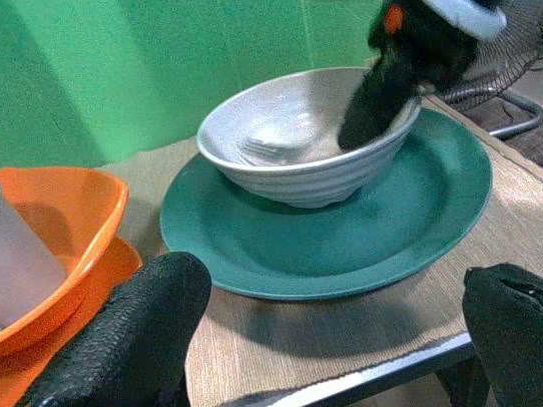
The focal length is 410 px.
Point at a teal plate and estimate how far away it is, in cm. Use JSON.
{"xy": [263, 248], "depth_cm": 26.8}
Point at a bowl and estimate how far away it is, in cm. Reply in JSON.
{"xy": [270, 137], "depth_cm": 32.1}
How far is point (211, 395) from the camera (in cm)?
20.7
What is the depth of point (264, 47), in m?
0.398
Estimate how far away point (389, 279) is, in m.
0.199
